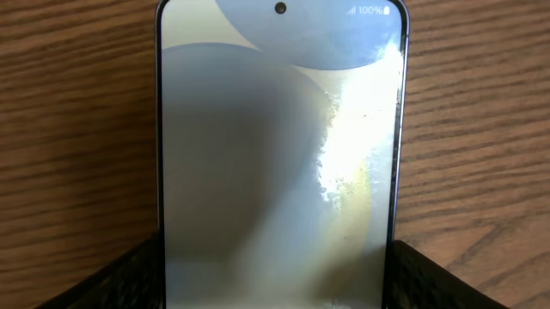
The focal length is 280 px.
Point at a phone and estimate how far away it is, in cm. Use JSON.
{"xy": [281, 69], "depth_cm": 8.0}
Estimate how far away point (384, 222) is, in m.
0.086
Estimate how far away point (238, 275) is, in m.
0.088
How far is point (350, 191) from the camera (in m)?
0.084
